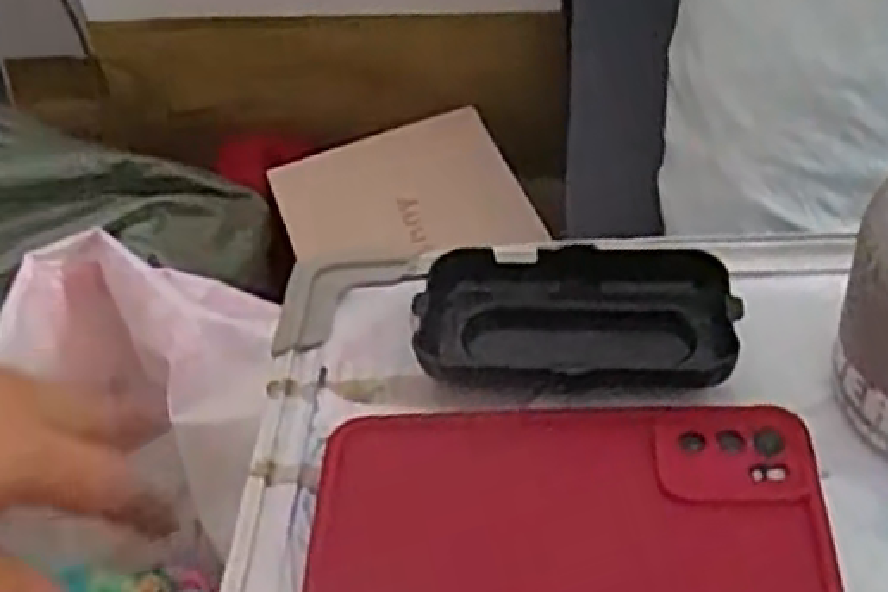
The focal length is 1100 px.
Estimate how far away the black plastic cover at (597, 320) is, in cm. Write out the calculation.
Edge pixels: (412, 313), (742, 313)
True size ≈ 11.9 cm
Size in the image = 742 − 412 = 330 px
Depth = focal length × true size ÷ size in the image = 1100 × 11.9 ÷ 330 = 39.7 cm
